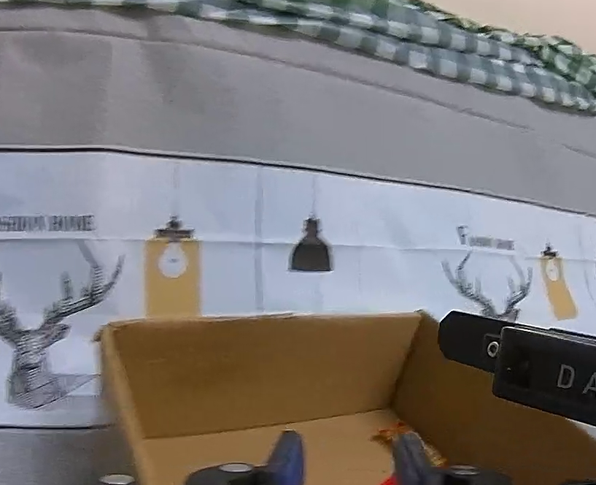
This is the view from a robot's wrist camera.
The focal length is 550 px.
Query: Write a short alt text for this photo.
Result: An open cardboard box sits in front of a fabric panel printed with deer heads and lamps.
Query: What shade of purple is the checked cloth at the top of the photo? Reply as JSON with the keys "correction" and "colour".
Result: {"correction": "The checked cloth is not purple.", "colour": "green and white"}
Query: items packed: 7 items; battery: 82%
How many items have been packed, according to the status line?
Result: The status line says 7 items have been packed.
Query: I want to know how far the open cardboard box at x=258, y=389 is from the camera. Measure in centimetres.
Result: 41.5
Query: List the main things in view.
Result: Cardboard box, printed fabric, checked cloth, gripper fingers, black device
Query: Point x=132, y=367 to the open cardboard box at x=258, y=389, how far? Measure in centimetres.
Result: 10.7
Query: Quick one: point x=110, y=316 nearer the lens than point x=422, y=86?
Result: Yes.
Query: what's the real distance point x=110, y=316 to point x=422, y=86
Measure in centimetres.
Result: 51.8
